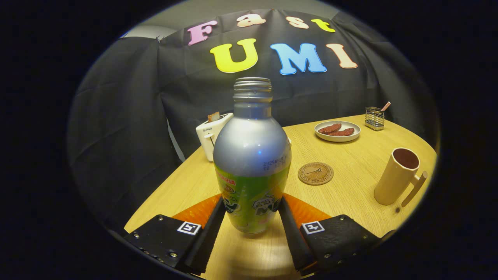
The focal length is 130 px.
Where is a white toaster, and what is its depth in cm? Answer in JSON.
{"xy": [210, 133], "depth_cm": 41.0}
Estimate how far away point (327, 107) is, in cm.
69.3
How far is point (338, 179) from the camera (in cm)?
23.4
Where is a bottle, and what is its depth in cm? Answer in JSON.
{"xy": [252, 155], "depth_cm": 7.8}
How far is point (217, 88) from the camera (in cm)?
68.3
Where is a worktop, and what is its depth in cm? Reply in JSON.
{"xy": [350, 186], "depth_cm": 19.7}
